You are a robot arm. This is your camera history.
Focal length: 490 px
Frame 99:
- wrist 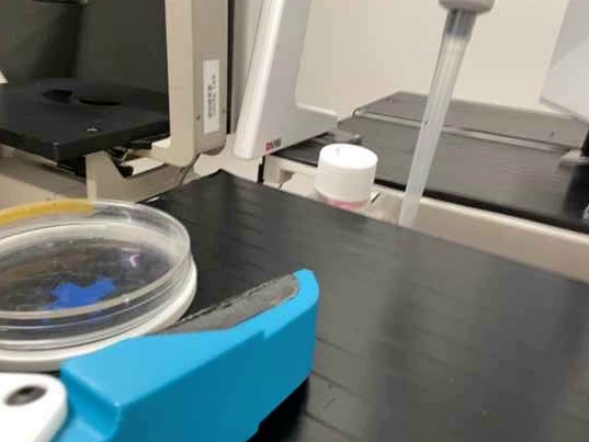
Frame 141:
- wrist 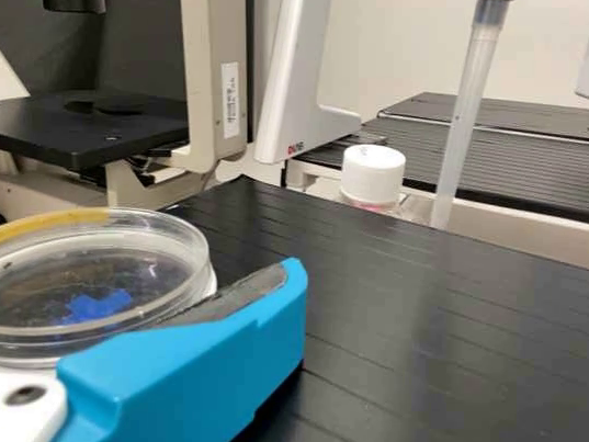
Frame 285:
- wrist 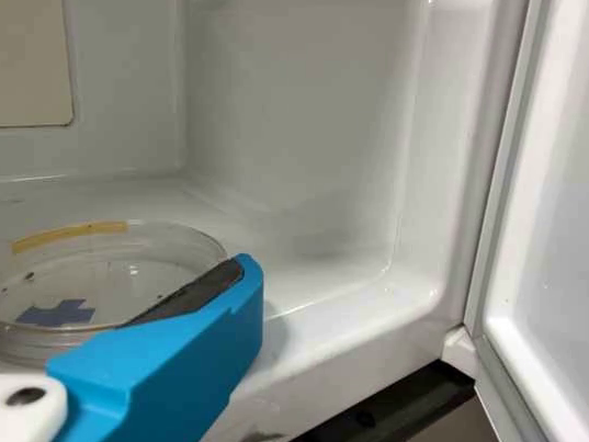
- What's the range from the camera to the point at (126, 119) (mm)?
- 342 mm
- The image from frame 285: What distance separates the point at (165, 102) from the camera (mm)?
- 350 mm
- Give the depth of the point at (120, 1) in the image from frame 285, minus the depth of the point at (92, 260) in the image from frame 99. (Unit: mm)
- 103 mm
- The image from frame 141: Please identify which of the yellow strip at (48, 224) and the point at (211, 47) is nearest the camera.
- the yellow strip at (48, 224)
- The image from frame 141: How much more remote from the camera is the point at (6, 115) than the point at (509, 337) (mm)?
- 188 mm
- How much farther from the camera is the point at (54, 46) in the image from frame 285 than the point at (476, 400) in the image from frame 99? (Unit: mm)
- 137 mm
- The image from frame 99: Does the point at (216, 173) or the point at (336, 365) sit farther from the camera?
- the point at (216, 173)
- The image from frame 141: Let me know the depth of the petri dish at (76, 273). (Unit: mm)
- 198 mm
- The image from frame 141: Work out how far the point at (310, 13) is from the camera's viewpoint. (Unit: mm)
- 361 mm
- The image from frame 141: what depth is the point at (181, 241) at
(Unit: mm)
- 214 mm
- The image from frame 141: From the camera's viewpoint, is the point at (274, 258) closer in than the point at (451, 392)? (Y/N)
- N
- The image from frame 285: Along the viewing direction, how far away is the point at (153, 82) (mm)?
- 342 mm
